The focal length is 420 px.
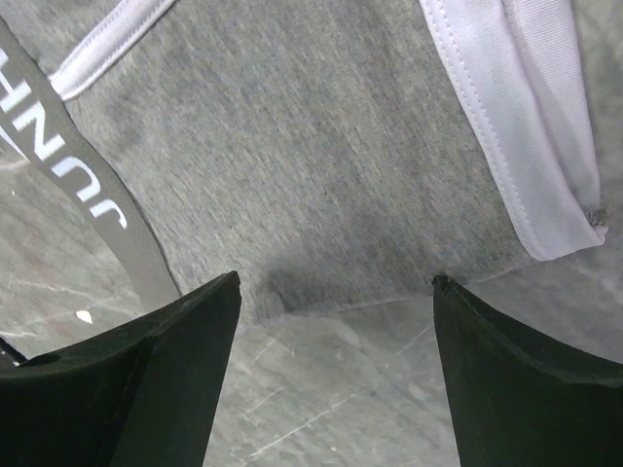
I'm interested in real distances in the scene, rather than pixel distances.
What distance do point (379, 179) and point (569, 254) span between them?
0.066 meters

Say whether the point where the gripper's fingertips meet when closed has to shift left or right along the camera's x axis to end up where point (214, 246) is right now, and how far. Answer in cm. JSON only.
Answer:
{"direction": "left", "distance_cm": 4.7}

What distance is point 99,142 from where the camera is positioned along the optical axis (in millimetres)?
173

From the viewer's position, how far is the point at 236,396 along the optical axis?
0.716 ft

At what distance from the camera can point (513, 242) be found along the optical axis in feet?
0.435

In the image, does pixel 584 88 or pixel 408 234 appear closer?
pixel 584 88

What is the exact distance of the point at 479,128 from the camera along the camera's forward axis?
0.121m

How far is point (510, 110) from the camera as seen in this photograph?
0.115 metres

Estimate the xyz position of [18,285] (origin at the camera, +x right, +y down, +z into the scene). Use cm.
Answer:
(-15.4, 2.8, 23.6)

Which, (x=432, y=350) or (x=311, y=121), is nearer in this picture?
(x=311, y=121)

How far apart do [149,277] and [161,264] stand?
0.012 metres

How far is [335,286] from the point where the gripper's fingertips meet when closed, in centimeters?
1.6

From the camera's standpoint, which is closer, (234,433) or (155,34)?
(155,34)

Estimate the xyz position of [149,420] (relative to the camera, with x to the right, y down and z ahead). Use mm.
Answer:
(-33, 38, 88)

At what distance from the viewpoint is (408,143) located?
0.427 feet

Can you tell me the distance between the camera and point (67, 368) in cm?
7.1

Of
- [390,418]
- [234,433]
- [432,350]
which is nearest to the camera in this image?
[432,350]

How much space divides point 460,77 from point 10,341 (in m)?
0.288

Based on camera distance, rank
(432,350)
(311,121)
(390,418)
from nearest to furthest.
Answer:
(311,121), (432,350), (390,418)

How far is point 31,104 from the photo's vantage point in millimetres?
176

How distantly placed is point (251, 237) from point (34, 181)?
0.343 feet

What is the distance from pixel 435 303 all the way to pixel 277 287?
0.215 feet

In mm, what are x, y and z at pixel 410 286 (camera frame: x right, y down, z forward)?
(37, 20, 154)

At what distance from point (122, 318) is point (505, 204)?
0.187 metres

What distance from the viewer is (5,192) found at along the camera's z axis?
20.5 centimetres

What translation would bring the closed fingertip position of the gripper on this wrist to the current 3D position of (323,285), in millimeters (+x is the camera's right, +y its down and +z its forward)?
(-3, 3, 18)

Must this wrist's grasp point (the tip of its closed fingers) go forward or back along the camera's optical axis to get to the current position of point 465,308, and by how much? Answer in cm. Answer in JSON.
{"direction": "back", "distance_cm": 4.4}
